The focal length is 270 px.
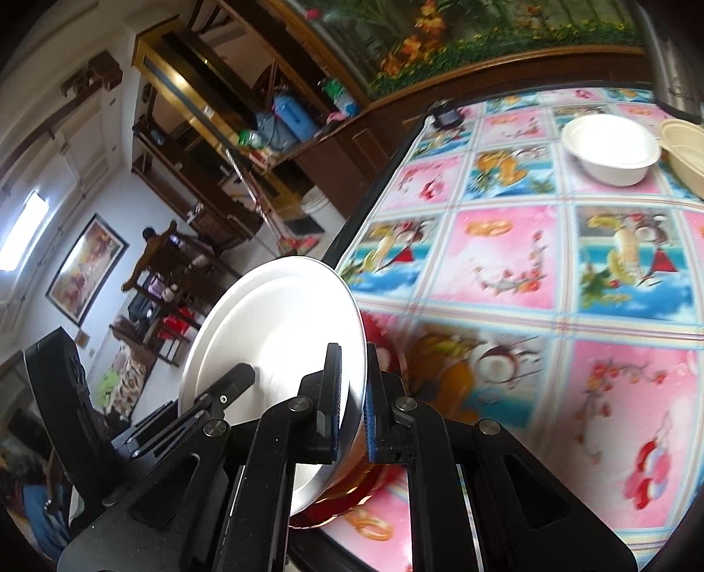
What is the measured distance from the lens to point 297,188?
2053 mm

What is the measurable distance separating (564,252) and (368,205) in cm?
32.4

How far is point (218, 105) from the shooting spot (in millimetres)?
1551

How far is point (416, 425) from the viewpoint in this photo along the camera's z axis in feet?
0.227

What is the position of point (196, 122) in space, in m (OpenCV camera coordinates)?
(-1.276, -1.385, 1.702)

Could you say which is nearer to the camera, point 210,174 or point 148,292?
point 148,292

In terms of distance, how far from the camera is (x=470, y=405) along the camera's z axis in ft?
0.557

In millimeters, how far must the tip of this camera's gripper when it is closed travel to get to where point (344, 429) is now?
41

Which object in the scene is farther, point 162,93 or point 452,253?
point 162,93

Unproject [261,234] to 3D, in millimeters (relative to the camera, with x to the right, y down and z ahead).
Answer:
(-1149, -695, 3403)

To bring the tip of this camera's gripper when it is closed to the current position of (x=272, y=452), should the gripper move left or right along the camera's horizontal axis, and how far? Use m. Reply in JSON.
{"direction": "left", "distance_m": 0.021}

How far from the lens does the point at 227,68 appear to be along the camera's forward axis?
1.492 metres

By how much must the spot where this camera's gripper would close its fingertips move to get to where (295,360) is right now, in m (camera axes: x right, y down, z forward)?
(-0.036, 0.012, 0.046)

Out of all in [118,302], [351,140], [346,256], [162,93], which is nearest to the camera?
[346,256]

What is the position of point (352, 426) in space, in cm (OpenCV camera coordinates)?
(0.2, 5.2, 9.2)

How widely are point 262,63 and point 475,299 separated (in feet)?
8.205

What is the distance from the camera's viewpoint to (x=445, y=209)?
1.047 ft

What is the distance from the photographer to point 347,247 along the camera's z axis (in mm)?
403

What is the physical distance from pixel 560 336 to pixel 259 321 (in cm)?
22.7

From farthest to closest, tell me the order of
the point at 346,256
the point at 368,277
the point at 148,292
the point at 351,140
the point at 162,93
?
1. the point at 162,93
2. the point at 351,140
3. the point at 148,292
4. the point at 346,256
5. the point at 368,277

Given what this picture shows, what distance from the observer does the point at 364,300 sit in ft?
1.016

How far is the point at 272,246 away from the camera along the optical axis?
9.418ft

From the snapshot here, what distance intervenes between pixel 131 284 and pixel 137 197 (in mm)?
4083

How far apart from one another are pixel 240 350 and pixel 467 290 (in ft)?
0.660

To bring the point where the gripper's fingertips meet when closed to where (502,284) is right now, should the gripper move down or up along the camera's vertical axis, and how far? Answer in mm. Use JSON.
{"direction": "up", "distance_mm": 39}

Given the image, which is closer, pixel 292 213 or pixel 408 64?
pixel 408 64

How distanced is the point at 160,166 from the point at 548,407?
16.462 ft
